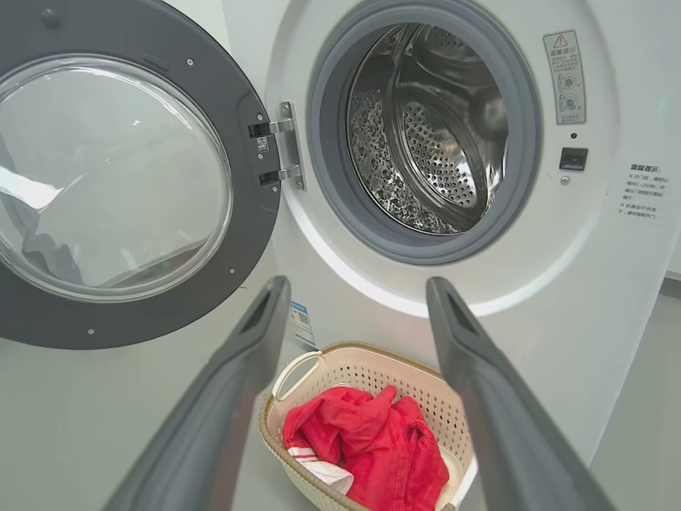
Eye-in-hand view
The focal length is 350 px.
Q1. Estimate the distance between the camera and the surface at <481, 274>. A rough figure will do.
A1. It's roughly 453 mm from the lens.

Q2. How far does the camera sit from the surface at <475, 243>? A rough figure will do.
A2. 438 mm, roughly.

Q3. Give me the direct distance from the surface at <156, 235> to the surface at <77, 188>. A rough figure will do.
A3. Estimated: 100 mm.

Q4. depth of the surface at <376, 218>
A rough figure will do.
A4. Around 608 mm.

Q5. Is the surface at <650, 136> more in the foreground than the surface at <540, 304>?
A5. yes

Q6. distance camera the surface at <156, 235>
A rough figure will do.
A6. I'd estimate 468 mm.

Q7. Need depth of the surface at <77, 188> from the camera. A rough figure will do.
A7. I'd say 405 mm.

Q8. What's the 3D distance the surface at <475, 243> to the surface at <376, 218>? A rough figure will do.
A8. About 208 mm, straight-line.

